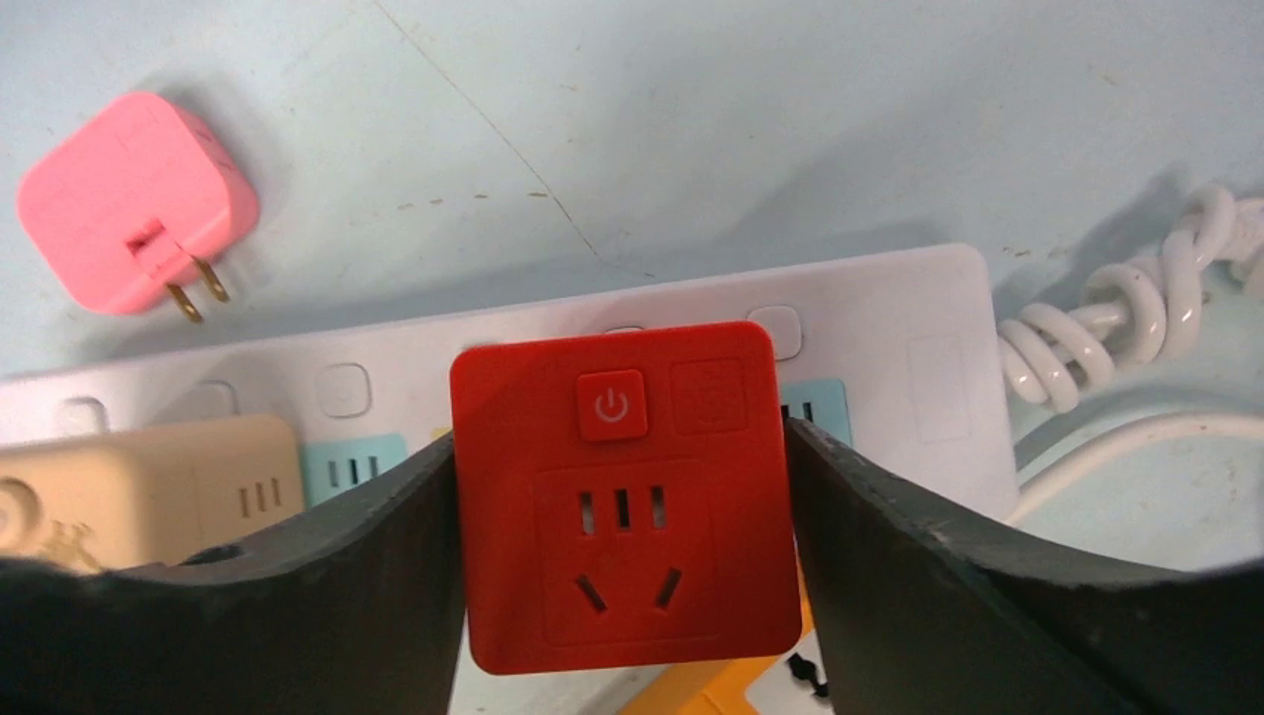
If something were placed exactly halfway between the white power strip and the red plug near (625, 487), would it appear to the right of the white power strip?
No
Suppose a sound pulse were emitted from the camera. Which would it hit sooner, the pink charger or the red plug near (625, 487)?
The red plug
Suppose the image is mirrored across its vertical midline. Is the beige cube plug near (119, 499) then right or left of centre?
Right
If a person has spotted the red plug near (625, 487), is looking leftward in the picture the right advice for finding the pink charger?
Yes
Reading the image line by line, starting at the top like a page of text, which of the pink charger or the red plug near (625, 487) comes later?
The red plug
Which half, top or bottom, does the pink charger occupy after the frame is given a three-quarter turn clockwise?
Bottom
